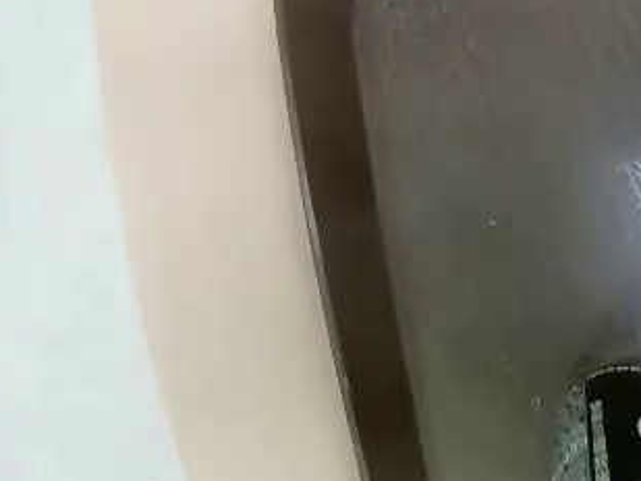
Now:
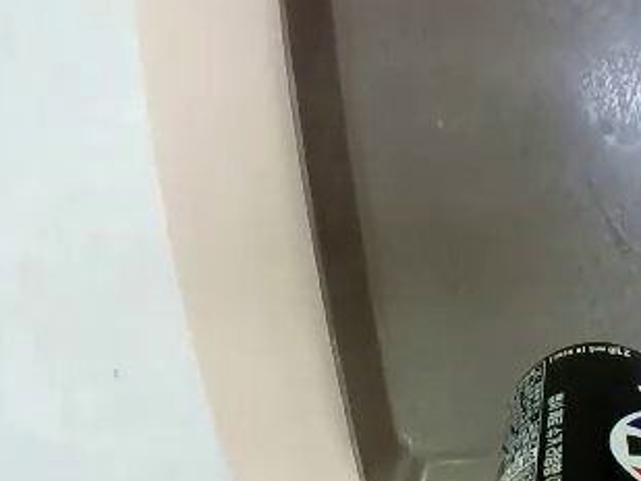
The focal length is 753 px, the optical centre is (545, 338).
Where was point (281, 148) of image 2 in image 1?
[330, 425]
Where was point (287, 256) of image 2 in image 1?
out of view
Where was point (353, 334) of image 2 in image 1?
out of view
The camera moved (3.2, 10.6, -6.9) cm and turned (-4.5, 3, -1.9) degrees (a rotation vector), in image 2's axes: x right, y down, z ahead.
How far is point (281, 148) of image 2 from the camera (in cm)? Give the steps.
Same point in image 1: (330, 425)
Lens distortion: too large to triangulate
Depth by eye: about 35.7 cm
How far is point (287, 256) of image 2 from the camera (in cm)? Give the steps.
Same point in image 1: out of view, so can't triangulate
Depth by eye: about 38.0 cm
